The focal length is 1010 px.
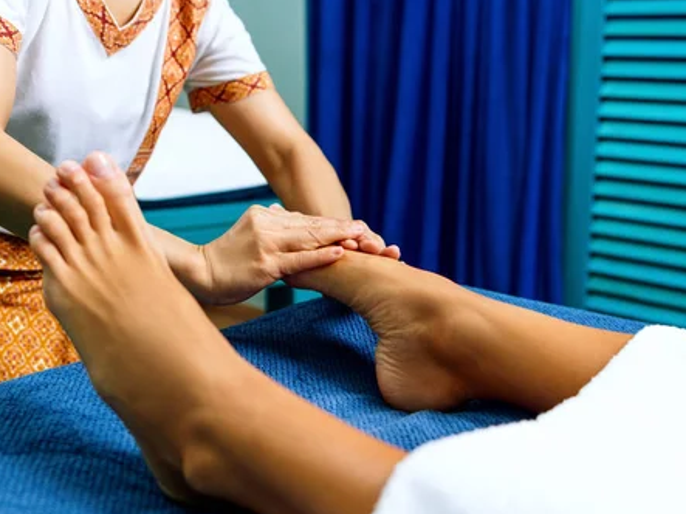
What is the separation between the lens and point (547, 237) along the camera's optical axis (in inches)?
97.7

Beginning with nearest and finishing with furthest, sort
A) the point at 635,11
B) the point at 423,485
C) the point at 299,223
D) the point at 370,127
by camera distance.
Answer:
the point at 423,485
the point at 299,223
the point at 635,11
the point at 370,127

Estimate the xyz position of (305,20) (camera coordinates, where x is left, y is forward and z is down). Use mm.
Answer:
(102, 2768, -645)

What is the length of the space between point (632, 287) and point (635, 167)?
28 cm

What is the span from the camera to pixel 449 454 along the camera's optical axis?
74 cm

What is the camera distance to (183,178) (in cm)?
213

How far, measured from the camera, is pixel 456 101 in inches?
100

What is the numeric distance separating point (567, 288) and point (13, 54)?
1.64 metres

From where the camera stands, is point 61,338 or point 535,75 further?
point 535,75

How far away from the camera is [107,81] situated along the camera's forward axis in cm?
144

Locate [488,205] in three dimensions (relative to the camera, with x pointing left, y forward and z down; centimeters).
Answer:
(-35, 248, -13)

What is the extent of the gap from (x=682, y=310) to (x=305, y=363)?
139 cm

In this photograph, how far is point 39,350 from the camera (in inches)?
58.5

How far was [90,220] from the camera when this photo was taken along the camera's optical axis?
37.5 inches

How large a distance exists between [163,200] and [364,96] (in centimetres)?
80

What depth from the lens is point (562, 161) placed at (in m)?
2.44

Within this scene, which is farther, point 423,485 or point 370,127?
point 370,127

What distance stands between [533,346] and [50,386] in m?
0.52

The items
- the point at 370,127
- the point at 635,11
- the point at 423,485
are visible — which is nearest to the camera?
the point at 423,485

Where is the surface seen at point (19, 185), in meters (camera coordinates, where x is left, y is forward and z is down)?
(0.36, 1.12, -0.08)

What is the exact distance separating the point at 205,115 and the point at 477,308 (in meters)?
1.73

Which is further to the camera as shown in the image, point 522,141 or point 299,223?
point 522,141

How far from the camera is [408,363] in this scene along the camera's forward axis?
1111 millimetres
